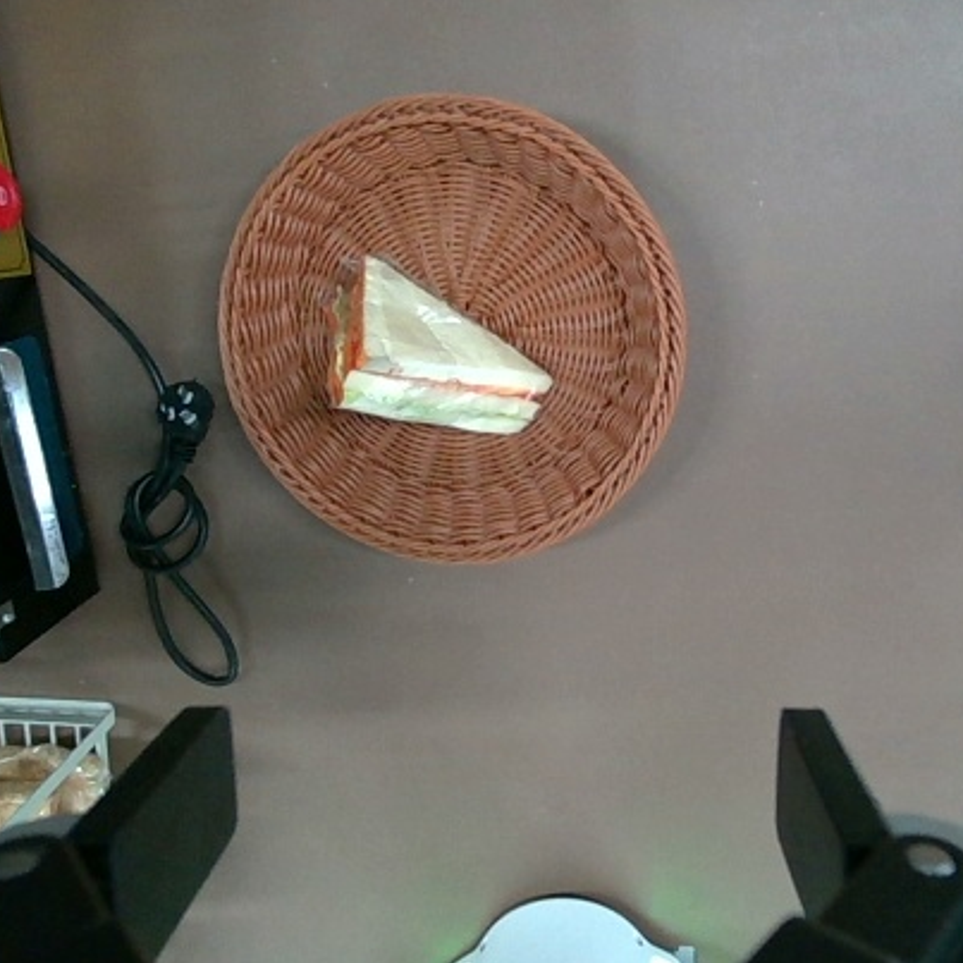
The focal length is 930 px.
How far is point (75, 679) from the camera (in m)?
0.699
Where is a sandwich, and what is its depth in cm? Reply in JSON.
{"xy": [409, 359], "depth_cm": 51.8}
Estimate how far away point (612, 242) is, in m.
0.585
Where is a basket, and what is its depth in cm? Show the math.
Pixel: (488, 199)
Opposite edges: (452, 96), (452, 560)
Apparent size = 560 − 96 = 464 px
Actual size ≈ 29.0 cm
Depth = focal length × actual size / apparent size = 930 × 29.0 / 464 = 58.1 cm
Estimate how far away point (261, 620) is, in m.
0.684
